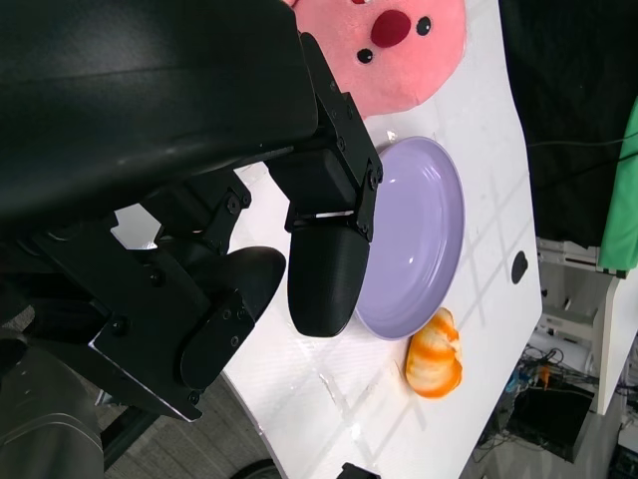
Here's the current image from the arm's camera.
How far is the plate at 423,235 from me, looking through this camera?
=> The plate at 423,235 sits about 44.5 centimetres away.
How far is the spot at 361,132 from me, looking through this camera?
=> The spot at 361,132 sits about 13.9 centimetres away.
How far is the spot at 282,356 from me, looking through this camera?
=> The spot at 282,356 sits about 32.7 centimetres away.
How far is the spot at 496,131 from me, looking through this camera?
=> The spot at 496,131 sits about 53.8 centimetres away.
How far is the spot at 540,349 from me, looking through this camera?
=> The spot at 540,349 sits about 246.4 centimetres away.
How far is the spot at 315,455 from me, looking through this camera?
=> The spot at 315,455 sits about 37.9 centimetres away.
